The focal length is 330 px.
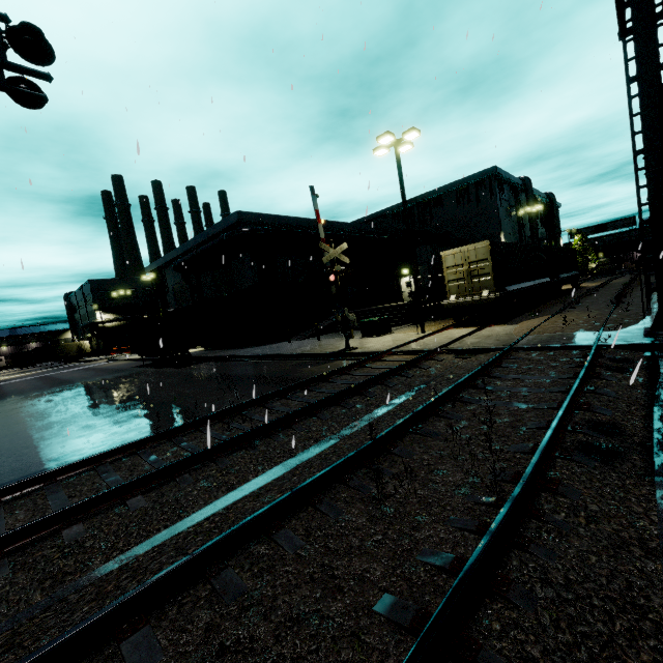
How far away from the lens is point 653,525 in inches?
118

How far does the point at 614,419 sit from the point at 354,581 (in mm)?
4690

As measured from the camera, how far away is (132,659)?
7.84 feet

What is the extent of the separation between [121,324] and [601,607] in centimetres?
7891

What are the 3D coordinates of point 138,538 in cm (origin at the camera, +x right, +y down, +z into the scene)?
(-236, 252, 405)

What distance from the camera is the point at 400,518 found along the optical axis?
351 cm

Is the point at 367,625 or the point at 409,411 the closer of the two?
the point at 367,625

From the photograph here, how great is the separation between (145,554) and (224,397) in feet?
25.1

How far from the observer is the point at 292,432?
654cm

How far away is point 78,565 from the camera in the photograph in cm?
371

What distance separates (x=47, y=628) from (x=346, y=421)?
16.2 feet

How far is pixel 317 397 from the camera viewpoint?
8891 millimetres

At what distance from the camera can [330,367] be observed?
533 inches

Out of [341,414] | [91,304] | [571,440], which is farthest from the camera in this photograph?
[91,304]

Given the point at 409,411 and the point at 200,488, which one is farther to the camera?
the point at 409,411

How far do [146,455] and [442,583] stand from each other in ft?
19.6

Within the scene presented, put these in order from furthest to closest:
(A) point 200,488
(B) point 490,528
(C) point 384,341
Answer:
(C) point 384,341 → (A) point 200,488 → (B) point 490,528

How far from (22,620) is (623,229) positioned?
91.2 m

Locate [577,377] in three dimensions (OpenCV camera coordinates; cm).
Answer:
(465, 87, 626)

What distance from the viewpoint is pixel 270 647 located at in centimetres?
235

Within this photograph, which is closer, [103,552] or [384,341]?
[103,552]

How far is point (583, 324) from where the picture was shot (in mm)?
11883

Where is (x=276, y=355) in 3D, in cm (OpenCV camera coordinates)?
(-315, 138, 1883)
